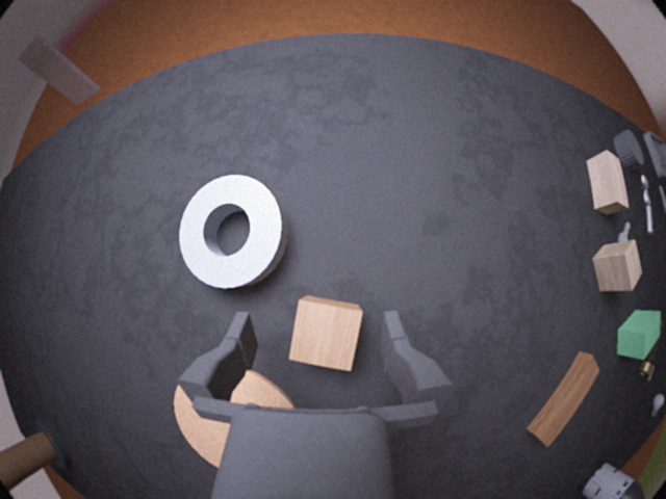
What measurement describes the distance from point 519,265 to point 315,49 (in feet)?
0.79

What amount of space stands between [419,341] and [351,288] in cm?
5.5

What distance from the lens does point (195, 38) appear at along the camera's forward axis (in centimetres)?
107.0

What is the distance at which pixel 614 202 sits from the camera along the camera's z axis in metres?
0.12

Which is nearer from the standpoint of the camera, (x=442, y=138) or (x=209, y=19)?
(x=442, y=138)

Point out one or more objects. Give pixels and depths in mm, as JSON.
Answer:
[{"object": "block", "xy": [326, 333], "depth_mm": 116}]

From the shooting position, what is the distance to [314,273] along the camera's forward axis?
0.15 metres

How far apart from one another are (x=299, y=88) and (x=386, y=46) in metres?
0.10

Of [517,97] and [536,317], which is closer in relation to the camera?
[536,317]

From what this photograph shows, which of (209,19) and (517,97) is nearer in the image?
(517,97)

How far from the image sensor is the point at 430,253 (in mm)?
150

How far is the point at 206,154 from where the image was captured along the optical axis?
16.2 centimetres

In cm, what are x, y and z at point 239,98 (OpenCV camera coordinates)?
(-7.5, -12.2, 16.8)

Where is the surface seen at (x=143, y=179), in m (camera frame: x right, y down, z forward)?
(-0.159, -0.059, 0.163)

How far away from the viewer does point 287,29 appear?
40.81 inches

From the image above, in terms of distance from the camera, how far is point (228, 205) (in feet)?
0.47

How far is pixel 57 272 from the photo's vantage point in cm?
15.7

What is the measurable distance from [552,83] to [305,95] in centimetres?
28.7
